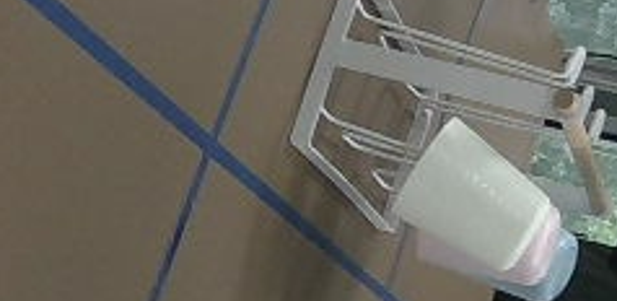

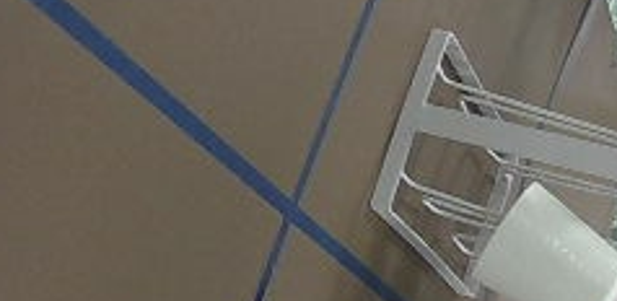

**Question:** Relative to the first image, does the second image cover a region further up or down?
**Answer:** up

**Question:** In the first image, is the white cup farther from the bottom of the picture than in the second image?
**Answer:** yes

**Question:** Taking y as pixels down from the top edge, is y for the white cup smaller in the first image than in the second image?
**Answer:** yes

